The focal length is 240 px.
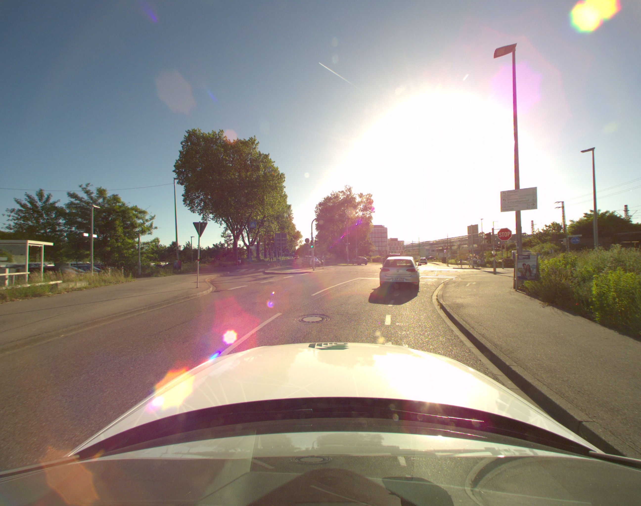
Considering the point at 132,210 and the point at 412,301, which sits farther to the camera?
the point at 132,210

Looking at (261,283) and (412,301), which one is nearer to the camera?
(412,301)

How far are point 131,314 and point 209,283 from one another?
661 cm

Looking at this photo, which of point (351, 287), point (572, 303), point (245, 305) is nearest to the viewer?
point (572, 303)

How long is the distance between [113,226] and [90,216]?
4.43ft

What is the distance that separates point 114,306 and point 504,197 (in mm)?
13406

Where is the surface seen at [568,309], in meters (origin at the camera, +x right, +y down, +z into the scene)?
(5.51, 1.28, 5.41)

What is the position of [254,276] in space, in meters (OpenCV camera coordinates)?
(-5.47, 1.91, 18.67)

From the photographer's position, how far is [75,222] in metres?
16.6

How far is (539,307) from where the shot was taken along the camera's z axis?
570 centimetres

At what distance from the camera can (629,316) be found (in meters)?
3.96

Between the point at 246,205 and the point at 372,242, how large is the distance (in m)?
43.3

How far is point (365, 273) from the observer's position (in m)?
19.7

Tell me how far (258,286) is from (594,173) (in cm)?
2379

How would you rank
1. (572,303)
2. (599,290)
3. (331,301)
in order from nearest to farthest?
(599,290), (572,303), (331,301)

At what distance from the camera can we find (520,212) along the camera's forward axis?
8.47 m

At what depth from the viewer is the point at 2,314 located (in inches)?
245

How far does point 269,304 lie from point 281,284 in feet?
17.6

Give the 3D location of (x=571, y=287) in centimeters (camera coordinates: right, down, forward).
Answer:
(654, 94, 638)

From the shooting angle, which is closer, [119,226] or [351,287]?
[351,287]

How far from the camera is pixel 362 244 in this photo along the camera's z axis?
68.7 metres

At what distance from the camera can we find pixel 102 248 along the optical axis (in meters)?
18.7

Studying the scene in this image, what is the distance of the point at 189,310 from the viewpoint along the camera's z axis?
271 inches
